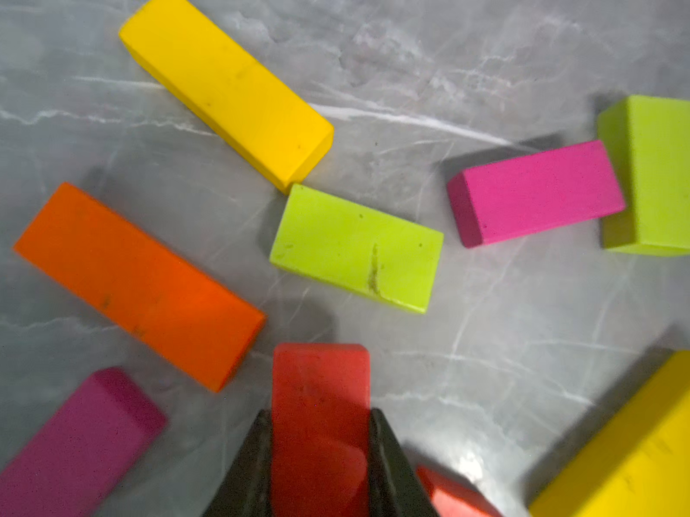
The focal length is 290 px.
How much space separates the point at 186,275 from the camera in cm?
10.2

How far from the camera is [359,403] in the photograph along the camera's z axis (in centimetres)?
8.3

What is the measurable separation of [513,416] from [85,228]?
17.7cm

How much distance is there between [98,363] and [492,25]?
0.227 m

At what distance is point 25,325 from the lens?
0.344 feet

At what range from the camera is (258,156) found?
11.1 cm

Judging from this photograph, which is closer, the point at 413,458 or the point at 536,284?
the point at 413,458

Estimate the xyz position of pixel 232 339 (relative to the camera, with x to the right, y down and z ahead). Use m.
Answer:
(-0.040, 0.027, 0.101)

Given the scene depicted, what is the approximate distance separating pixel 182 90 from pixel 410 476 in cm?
14.3

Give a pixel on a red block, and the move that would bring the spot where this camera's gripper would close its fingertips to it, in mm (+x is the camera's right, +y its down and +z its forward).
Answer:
(321, 380), offset (-1, -18, -12)

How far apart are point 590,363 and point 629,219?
0.186 ft

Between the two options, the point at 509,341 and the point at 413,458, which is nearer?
the point at 413,458

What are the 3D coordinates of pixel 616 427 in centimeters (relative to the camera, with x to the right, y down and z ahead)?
(10.4, 6.1, 11.9)

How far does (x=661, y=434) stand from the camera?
0.112m

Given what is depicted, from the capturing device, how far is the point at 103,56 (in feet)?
0.412

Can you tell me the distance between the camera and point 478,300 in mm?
126

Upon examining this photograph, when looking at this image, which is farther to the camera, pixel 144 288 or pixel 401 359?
pixel 401 359

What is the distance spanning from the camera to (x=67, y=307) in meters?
0.107
